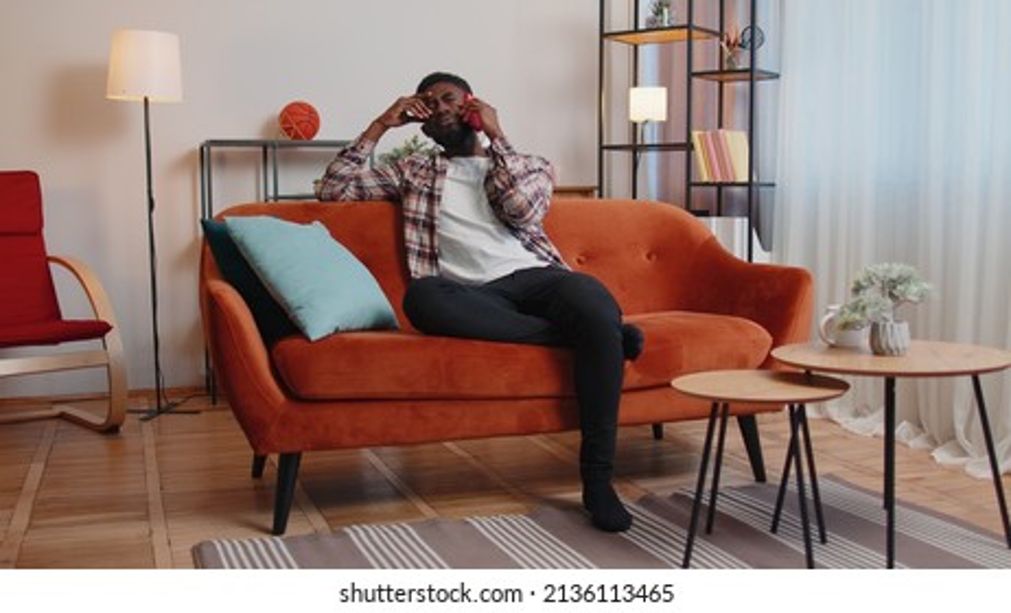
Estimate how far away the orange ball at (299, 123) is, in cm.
441.8
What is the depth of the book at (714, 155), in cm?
433.6
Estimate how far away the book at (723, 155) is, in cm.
432.0
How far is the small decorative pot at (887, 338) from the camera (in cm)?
228.5
